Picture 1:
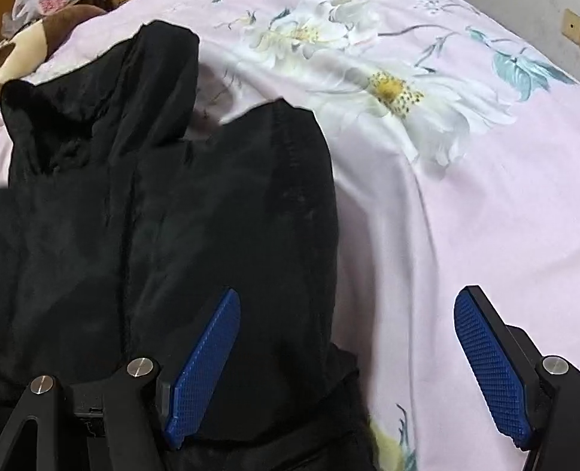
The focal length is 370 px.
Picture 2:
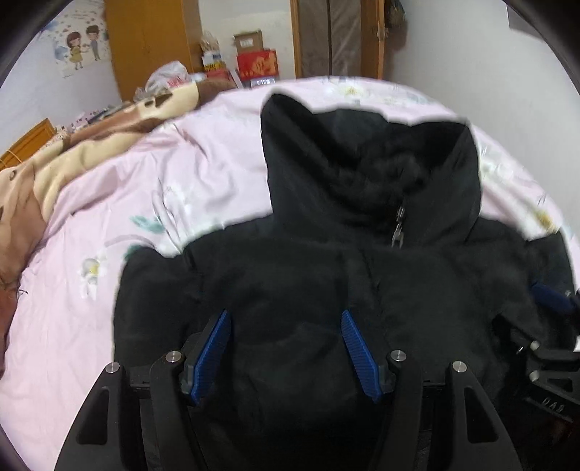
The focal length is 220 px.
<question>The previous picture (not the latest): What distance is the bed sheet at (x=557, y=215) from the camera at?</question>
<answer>about 7 inches</answer>
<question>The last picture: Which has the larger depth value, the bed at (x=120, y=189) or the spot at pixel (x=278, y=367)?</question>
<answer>the bed at (x=120, y=189)</answer>
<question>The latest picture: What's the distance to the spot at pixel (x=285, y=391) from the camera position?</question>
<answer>about 4 inches</answer>
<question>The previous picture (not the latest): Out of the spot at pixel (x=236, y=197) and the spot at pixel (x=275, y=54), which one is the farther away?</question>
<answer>the spot at pixel (x=275, y=54)</answer>
